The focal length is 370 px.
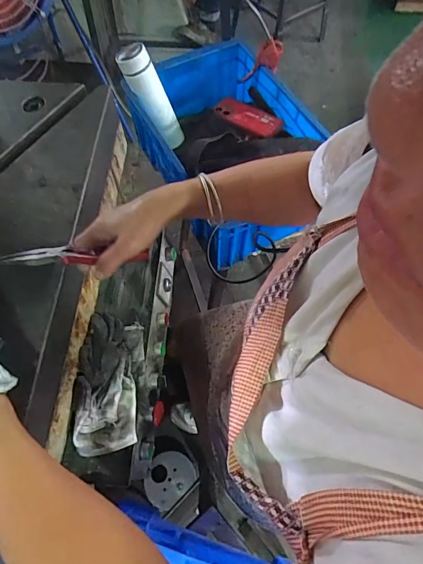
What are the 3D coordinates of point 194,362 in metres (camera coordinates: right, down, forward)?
(-0.042, 0.199, 0.931)

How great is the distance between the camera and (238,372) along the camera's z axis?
278 millimetres

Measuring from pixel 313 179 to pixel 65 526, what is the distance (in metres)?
0.360

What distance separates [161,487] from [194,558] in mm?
797

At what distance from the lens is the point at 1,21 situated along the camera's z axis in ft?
3.800

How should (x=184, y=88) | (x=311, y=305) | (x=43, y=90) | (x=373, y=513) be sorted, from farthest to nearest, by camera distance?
(x=184, y=88) > (x=43, y=90) > (x=311, y=305) > (x=373, y=513)

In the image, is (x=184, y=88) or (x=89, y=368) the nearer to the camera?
(x=89, y=368)

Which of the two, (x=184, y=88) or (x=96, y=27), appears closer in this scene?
(x=184, y=88)

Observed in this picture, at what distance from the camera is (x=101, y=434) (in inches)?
19.79

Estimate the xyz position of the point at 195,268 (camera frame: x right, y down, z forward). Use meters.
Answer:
(-0.058, -0.052, 1.388)

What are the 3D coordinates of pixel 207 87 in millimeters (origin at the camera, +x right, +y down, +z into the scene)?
(-9, -451, 866)

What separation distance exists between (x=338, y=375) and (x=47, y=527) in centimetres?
22.3

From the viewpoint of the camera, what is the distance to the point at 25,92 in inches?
22.52

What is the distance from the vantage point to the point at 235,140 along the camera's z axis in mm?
740

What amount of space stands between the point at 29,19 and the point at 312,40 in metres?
1.274

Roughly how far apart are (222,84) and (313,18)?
118.8 centimetres

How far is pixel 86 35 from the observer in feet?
4.877

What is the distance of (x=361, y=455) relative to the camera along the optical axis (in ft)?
0.578

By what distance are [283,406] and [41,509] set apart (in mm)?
185

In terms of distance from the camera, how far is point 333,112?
1654mm

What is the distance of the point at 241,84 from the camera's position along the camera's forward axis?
2.780 ft

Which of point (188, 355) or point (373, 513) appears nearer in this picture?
point (373, 513)

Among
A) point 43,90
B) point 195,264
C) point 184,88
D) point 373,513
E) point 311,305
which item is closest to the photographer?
point 373,513
